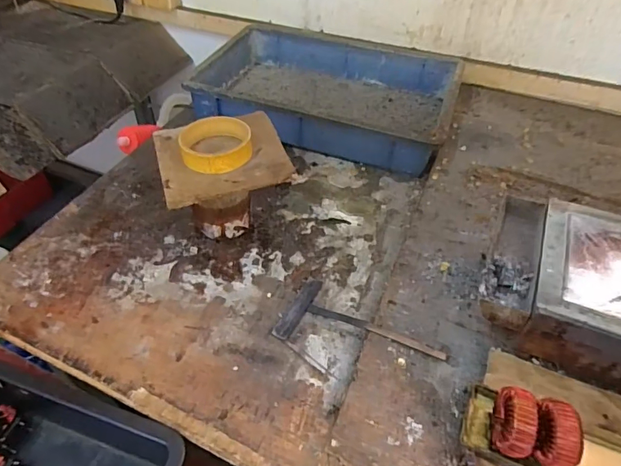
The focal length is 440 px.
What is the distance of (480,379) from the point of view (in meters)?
0.445

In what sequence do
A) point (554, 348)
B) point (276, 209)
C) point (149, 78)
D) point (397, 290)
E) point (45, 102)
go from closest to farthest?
point (554, 348) < point (397, 290) < point (276, 209) < point (45, 102) < point (149, 78)

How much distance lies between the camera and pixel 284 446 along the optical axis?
0.410 metres

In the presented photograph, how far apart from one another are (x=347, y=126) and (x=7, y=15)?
942mm

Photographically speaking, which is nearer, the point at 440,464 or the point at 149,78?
the point at 440,464

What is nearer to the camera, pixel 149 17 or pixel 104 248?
pixel 104 248

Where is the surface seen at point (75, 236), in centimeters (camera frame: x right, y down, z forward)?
(-31.6, 0.5, 56.7)

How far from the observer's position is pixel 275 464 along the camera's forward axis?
0.394 metres

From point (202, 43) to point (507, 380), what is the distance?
0.955m

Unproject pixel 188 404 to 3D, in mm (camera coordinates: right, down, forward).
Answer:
(-121, 169, 427)

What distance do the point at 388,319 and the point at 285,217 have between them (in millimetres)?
214

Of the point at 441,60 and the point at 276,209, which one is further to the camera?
the point at 441,60

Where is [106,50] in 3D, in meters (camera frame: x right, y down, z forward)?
(-0.449, -0.401, 0.933)

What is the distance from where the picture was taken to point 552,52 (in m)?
0.828

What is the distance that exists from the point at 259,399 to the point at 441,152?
473 millimetres

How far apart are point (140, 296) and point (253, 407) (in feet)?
0.637

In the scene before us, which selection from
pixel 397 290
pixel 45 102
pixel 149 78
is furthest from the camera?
pixel 149 78

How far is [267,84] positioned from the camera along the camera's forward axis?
86.9cm

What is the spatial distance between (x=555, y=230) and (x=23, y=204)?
1552 mm

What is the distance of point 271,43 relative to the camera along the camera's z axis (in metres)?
0.878

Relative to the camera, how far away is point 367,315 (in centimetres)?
51.8

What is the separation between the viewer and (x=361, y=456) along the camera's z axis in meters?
0.389

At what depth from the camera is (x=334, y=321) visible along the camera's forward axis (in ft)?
1.678
